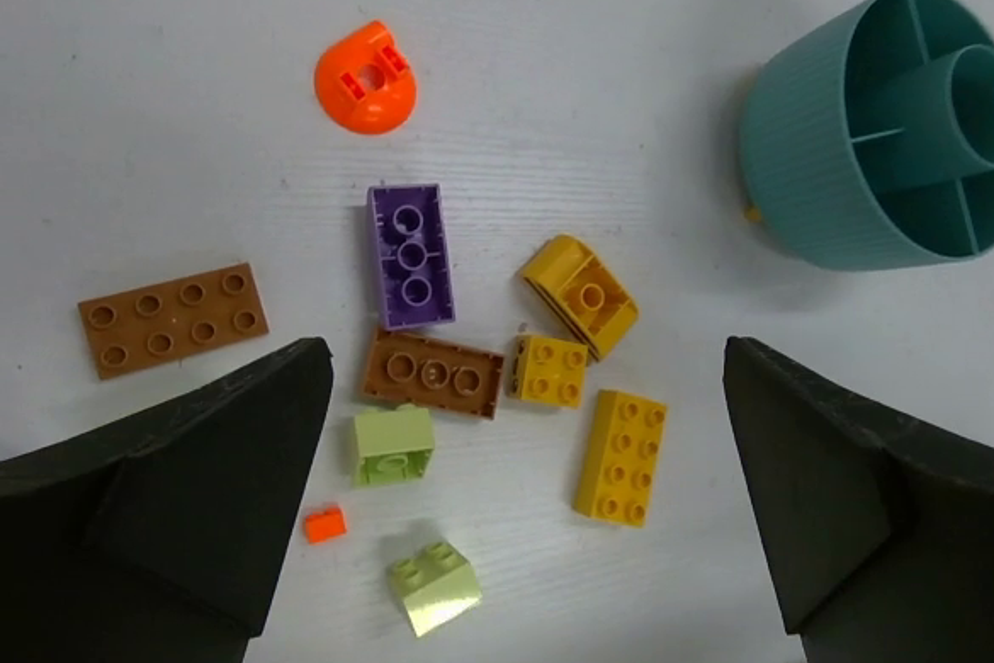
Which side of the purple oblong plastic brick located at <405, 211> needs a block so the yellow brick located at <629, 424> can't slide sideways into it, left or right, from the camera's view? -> right
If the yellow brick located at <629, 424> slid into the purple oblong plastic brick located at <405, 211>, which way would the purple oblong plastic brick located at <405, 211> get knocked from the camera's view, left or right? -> left
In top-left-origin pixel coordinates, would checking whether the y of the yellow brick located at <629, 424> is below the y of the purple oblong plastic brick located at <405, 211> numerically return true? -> no
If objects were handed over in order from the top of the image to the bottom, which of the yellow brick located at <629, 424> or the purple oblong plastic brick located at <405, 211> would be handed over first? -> the purple oblong plastic brick
